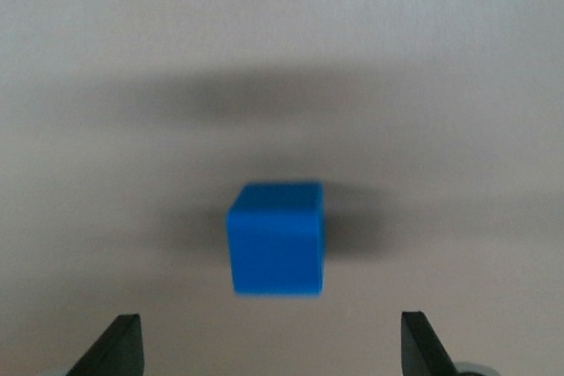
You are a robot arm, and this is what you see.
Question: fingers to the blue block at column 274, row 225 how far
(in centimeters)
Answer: 6.9 centimetres, roughly.

